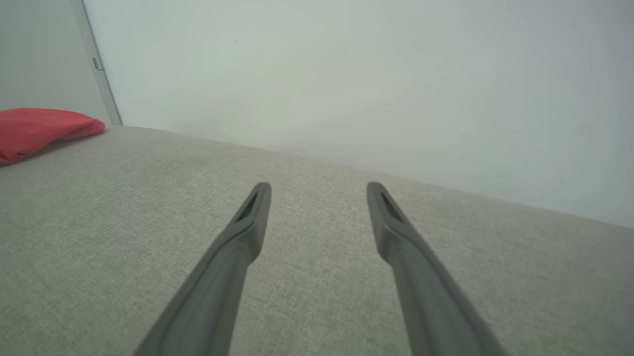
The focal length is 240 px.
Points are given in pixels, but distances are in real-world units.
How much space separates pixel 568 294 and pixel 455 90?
0.334 metres

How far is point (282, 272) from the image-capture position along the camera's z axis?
0.537 feet

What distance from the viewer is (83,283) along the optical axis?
0.150 metres

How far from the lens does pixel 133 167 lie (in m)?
0.297

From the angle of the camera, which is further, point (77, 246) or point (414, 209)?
point (414, 209)

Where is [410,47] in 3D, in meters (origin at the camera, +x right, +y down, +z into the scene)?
(0.159, -0.214, 0.397)

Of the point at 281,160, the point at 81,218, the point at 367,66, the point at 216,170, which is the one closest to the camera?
the point at 81,218

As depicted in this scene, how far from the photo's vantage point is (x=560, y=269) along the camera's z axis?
175mm

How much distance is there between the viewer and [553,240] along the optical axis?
8.17 inches

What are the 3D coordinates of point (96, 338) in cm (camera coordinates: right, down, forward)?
(-11.8, 8.8, 12.2)

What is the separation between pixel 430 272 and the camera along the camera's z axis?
0.065 m

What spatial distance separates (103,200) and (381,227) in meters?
0.275

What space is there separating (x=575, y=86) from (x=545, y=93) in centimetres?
3.7

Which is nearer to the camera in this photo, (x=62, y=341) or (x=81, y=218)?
(x=62, y=341)

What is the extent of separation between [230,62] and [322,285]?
55.1 cm

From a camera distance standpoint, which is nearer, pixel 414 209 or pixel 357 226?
pixel 357 226

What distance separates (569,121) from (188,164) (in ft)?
1.834

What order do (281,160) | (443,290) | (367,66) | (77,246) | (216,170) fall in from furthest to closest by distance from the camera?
1. (367,66)
2. (281,160)
3. (216,170)
4. (77,246)
5. (443,290)

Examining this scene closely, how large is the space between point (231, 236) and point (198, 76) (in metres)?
0.646

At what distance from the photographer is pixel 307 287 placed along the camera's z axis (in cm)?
15.4

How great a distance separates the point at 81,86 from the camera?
68.8 cm

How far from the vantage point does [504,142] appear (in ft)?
1.301

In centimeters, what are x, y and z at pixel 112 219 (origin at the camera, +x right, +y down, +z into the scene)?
(-17.9, 3.9, 20.6)
